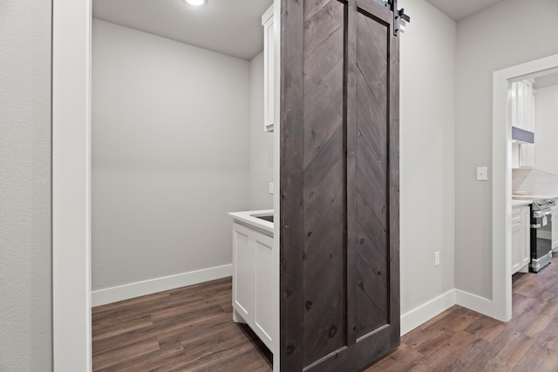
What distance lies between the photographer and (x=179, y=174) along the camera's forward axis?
2.90 meters

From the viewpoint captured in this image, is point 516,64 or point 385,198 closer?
point 385,198

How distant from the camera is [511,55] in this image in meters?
2.14

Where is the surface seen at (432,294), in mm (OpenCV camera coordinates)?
(1365, 967, 2240)

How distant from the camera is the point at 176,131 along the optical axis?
2877 mm

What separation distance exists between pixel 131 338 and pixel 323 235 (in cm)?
170

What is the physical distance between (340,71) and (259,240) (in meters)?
1.17

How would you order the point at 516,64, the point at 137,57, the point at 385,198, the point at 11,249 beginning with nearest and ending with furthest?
the point at 11,249
the point at 385,198
the point at 516,64
the point at 137,57

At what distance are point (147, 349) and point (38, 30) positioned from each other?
6.37 feet

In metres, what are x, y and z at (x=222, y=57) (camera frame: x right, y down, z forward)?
(-0.70, -1.60, 3.15)

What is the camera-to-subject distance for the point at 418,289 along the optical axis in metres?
2.12

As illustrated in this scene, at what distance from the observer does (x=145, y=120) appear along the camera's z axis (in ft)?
8.86

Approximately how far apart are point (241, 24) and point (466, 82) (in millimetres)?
2277

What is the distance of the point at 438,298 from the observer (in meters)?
2.28

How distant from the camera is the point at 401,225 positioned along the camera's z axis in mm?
2010

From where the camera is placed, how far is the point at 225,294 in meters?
2.71

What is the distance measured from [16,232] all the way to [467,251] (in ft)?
10.1

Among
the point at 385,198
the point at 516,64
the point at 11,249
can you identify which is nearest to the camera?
the point at 11,249

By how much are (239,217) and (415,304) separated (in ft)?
5.34

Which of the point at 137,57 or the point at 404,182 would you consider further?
the point at 137,57

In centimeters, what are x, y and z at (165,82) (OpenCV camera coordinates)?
(-126, -115, 280)

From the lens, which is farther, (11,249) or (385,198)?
(385,198)

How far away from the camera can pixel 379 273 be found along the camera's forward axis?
1755 mm
